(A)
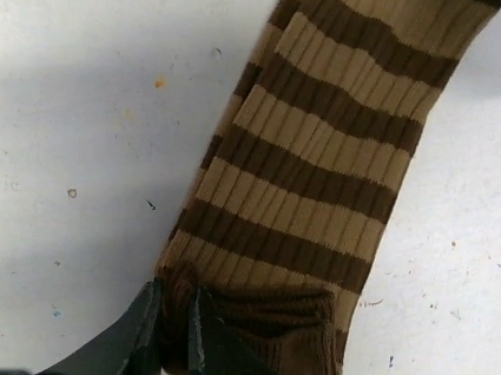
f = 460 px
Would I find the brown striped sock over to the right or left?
right

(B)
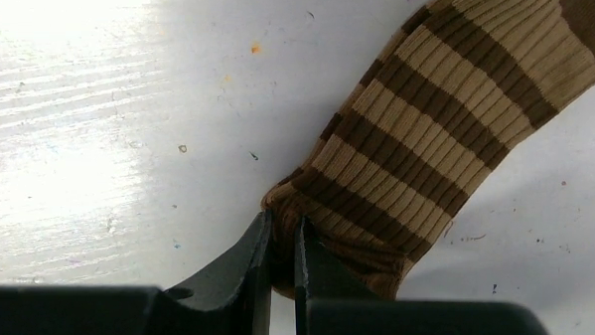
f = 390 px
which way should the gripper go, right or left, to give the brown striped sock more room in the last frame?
left

